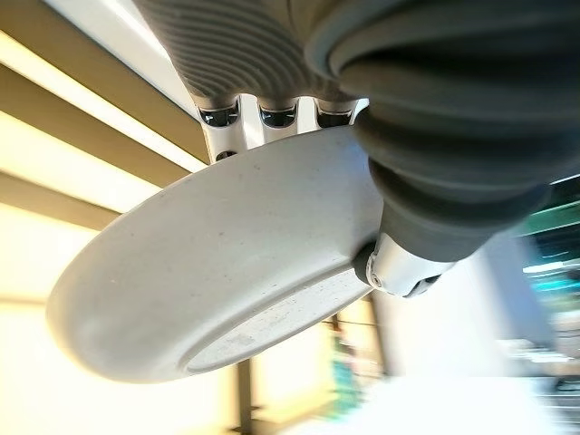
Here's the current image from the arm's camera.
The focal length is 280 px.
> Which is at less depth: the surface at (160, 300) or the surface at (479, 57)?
The surface at (479, 57).
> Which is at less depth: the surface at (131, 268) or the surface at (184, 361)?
The surface at (131, 268).
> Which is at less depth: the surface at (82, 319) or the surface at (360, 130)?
The surface at (360, 130).
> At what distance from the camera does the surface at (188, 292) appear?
Approximately 9.9 centimeters.
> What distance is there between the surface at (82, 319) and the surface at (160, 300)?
Approximately 3.3 centimeters.
